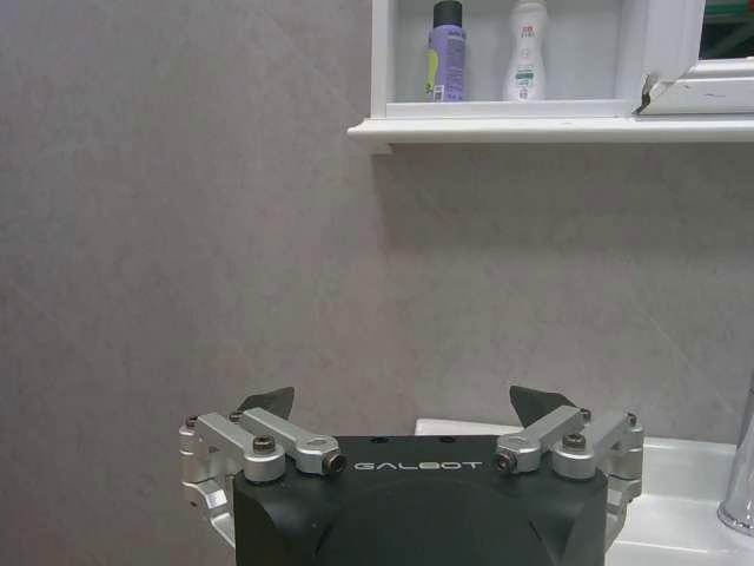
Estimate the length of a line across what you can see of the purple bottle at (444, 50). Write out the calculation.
True size: about 4.2 cm
Edges: (428, 50), (464, 52)
Size in pixels = sqrt((464 - 428)^2 + (52 - 50)^2) = 36 px
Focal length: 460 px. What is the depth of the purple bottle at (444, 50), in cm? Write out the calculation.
Depth = focal length * true size / size in pixels = 460 * 4.2 / 36 = 53.7 cm
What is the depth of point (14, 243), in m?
0.744
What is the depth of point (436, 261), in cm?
63.3
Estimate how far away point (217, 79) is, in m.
0.651
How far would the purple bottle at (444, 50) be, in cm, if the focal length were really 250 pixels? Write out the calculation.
Depth = focal length * true size / size in pixels = 250 * 4.2 / 36 = 29.2 cm
